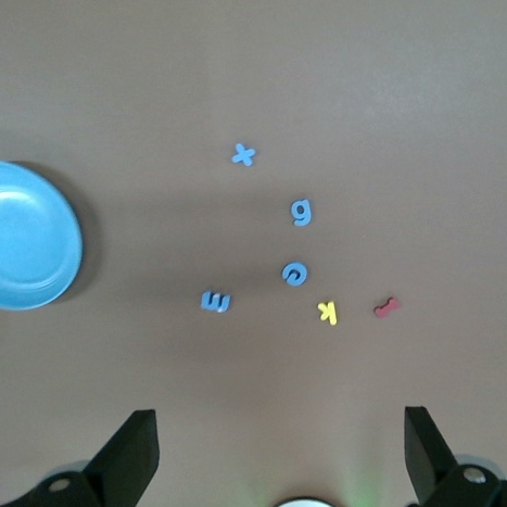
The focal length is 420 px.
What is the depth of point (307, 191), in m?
0.55
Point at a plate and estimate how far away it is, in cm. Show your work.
Location: (20, 236)
Edges: (20, 166), (20, 308)
Size in pixels = 308 - 166 = 142 px
Physical size ≈ 19.2 cm
Distance from the camera = focal length × physical size / size in pixels = 420 × 19.2 / 142 = 56.8 cm
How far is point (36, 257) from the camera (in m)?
0.57
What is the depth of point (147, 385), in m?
0.63
